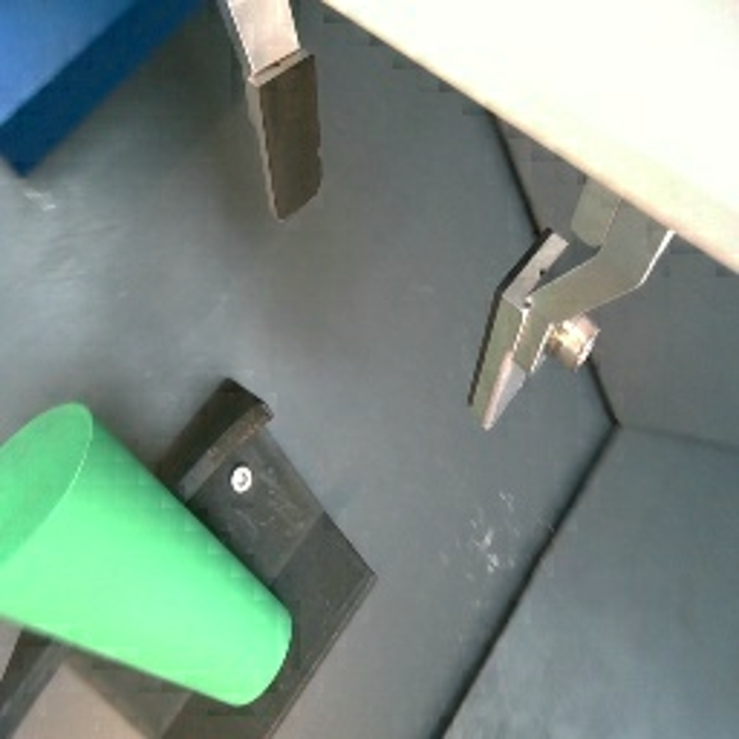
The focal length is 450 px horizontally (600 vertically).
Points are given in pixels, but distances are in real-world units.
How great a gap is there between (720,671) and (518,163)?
0.28 meters

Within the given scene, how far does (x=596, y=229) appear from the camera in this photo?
0.318 feet

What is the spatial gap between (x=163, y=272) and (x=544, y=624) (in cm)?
29.6

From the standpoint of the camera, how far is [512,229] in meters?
0.31

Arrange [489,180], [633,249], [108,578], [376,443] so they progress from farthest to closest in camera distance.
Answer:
[489,180] > [376,443] > [108,578] > [633,249]

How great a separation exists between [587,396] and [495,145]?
165 mm

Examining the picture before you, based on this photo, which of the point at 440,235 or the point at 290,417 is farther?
the point at 440,235

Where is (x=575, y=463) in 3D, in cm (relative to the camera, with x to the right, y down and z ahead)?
(16.9, 5.6, 35.3)

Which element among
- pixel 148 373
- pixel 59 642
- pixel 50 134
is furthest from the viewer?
pixel 148 373

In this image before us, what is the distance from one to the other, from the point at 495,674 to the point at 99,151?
32.8 centimetres

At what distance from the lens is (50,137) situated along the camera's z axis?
7.32 inches

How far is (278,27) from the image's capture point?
117 millimetres

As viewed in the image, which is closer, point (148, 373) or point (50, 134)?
point (50, 134)

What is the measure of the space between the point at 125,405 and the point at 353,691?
0.18m

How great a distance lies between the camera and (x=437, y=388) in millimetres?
291

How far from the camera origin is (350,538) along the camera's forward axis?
0.27 metres

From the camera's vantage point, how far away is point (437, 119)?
11.03 inches

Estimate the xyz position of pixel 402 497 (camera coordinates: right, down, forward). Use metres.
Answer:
(0.026, 0.061, 0.284)

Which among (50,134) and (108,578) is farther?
(50,134)

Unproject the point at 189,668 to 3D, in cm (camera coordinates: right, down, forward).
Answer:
(-6.5, 8.4, 16.8)

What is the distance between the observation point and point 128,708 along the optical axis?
0.21m

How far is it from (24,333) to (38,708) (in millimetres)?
129

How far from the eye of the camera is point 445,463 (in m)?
0.30
